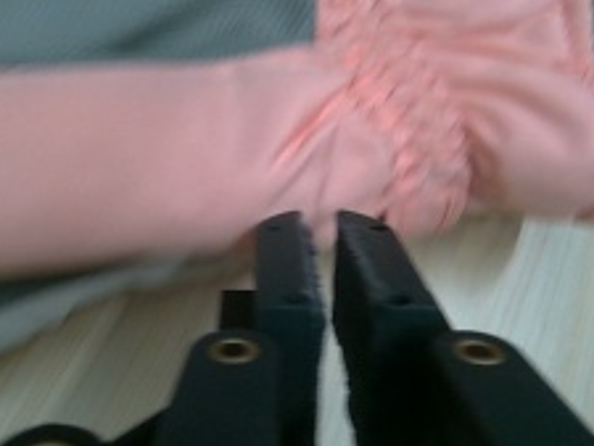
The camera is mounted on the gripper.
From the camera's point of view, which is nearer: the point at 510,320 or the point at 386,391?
point at 386,391
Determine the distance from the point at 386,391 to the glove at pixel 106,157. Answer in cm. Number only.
4.9
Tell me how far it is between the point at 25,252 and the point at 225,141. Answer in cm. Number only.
3.3
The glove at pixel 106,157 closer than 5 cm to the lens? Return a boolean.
false
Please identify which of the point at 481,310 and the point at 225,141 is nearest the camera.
point at 225,141
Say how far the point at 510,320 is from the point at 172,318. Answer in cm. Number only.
8.7
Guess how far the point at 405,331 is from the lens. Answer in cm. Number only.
7.2
